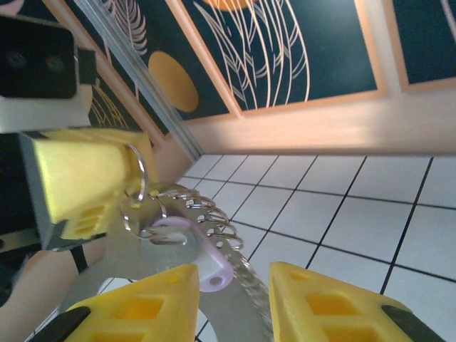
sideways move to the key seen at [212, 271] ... Left 0.8 cm
